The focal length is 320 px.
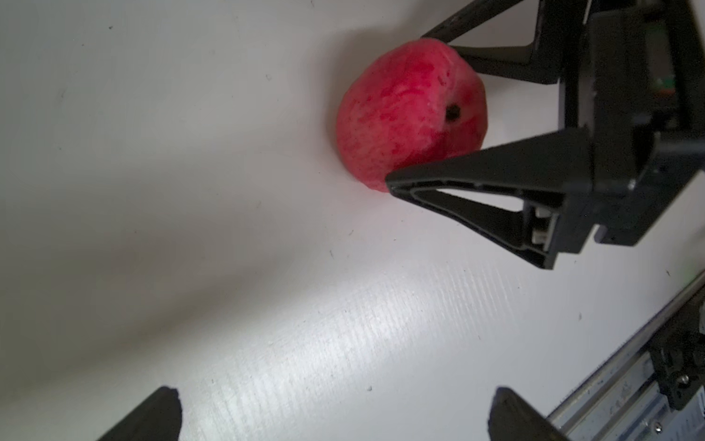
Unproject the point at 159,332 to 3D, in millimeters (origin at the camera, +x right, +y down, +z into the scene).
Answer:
(-95, 52, 149)

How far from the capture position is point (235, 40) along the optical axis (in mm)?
169

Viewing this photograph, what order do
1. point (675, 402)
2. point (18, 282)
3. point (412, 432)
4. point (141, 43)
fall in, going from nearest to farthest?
point (18, 282), point (141, 43), point (412, 432), point (675, 402)

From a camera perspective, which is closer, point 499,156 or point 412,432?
point 499,156

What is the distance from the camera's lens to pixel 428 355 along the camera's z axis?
214 millimetres

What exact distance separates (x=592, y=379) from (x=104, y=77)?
406 mm

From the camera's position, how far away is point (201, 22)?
0.16m

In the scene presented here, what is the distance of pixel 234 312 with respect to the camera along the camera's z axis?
163mm

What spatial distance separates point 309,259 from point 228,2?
139 millimetres

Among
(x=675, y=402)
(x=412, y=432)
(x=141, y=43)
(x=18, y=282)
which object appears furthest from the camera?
(x=675, y=402)

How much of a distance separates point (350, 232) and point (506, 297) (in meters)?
0.14

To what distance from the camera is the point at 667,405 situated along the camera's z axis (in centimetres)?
32.6

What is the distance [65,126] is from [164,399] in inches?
5.06

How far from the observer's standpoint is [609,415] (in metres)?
0.29

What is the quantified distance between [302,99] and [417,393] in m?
0.19

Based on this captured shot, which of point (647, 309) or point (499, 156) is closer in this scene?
point (499, 156)

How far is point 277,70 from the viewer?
17.8 cm

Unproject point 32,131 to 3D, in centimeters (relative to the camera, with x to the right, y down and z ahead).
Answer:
(-14.2, -3.7, 13.2)

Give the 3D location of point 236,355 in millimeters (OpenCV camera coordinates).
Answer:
(-62, 67, 163)

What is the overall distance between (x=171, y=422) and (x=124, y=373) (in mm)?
80

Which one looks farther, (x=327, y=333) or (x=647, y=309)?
(x=647, y=309)

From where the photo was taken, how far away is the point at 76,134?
138 mm

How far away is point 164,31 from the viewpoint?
155 mm
